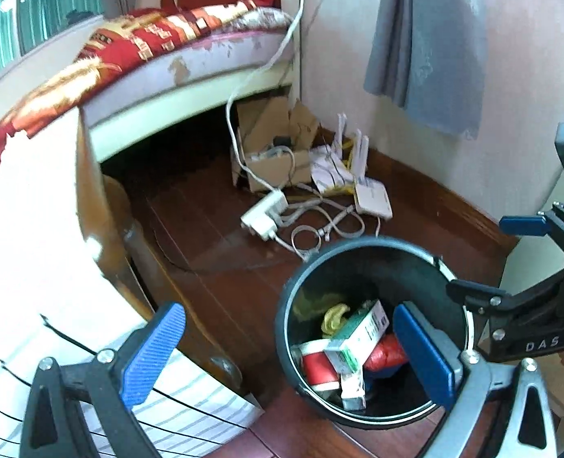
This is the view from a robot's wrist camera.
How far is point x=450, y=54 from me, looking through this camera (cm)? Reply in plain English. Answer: Point x=450, y=54 sits 30.6cm from the camera.
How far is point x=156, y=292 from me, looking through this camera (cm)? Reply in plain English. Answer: Point x=156, y=292 sits 45.1cm from the camera.
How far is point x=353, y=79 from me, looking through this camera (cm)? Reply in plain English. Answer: Point x=353, y=79 sits 69.0cm from the camera.
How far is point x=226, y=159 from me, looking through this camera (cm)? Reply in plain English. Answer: Point x=226, y=159 sits 92.9cm from the camera.
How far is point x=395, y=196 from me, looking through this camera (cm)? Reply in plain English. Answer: Point x=395, y=196 sits 72.9cm from the camera.
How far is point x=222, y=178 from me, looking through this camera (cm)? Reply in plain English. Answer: Point x=222, y=178 sits 83.8cm from the camera.
